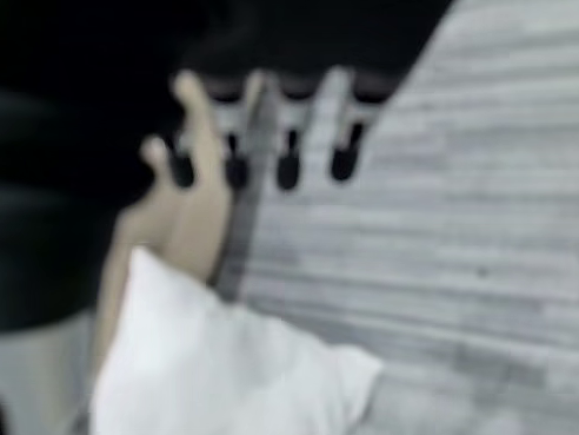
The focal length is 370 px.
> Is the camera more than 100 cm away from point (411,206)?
No.
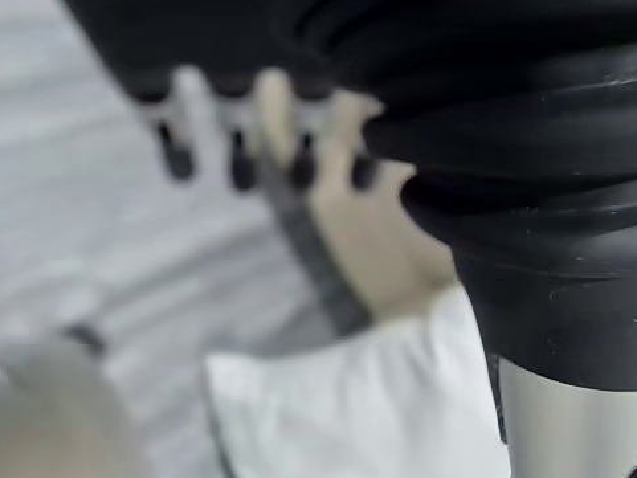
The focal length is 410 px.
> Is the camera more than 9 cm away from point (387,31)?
No.
